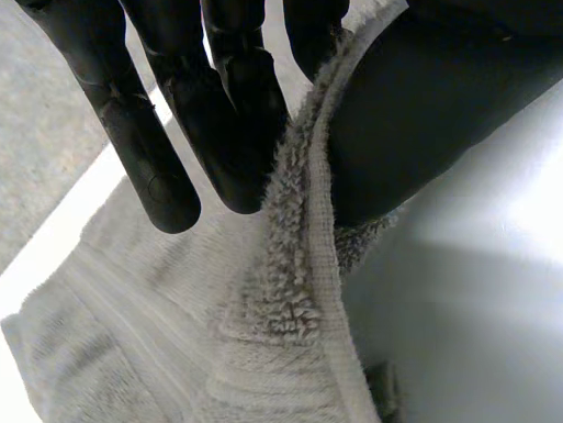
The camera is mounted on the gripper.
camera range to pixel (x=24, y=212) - 0.573 m
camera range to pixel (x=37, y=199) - 0.579 m
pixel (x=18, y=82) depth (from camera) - 0.550 m
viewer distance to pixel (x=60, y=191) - 0.594 m
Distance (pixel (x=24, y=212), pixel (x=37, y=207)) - 0.017 m
